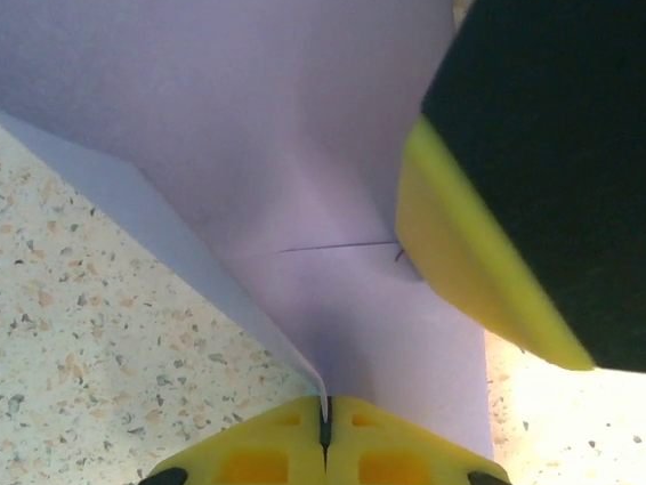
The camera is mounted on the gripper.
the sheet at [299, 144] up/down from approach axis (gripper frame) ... 0.051 m up
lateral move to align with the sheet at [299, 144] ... 0.006 m to the left
